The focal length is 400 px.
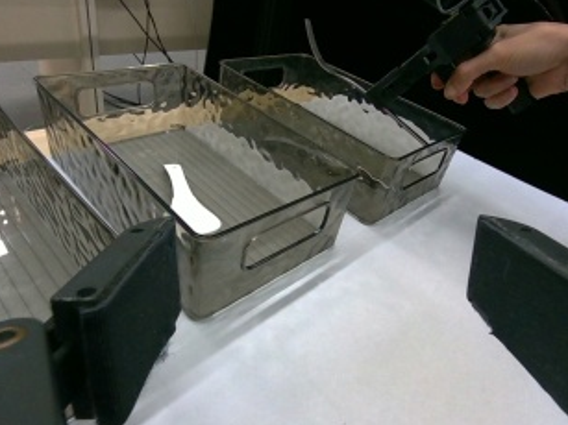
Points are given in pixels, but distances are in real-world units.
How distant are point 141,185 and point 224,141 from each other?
189 millimetres

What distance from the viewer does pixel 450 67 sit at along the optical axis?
362 mm

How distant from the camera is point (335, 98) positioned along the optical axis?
555 millimetres

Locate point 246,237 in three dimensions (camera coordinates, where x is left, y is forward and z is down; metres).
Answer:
(0.023, 0.249, 0.015)

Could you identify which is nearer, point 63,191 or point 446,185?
point 63,191

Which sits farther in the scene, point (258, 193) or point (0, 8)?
point (0, 8)

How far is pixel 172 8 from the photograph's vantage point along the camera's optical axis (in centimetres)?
149.3

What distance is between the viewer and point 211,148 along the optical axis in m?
0.454

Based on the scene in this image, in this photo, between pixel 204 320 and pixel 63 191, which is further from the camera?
pixel 204 320

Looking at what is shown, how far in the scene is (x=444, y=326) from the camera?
305mm

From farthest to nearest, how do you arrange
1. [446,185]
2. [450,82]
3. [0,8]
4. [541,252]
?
1. [0,8]
2. [446,185]
3. [450,82]
4. [541,252]

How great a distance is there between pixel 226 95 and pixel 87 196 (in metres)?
0.165

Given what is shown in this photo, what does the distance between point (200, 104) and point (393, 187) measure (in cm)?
22.8

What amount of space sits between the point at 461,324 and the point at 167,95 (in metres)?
0.375

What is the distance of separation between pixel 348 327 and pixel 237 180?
0.643 feet

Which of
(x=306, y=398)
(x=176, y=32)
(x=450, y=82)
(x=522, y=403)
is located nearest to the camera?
(x=306, y=398)

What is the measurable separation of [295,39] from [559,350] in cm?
113.4

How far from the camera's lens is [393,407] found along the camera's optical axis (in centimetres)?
24.4

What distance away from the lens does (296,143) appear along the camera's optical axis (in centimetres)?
35.8

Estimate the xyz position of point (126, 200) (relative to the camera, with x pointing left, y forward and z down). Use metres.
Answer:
(0.111, 0.285, -0.009)

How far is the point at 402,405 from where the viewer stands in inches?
9.68

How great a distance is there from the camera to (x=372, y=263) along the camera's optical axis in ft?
1.146

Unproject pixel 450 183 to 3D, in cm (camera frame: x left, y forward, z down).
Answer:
(-20.8, 49.6, -3.6)
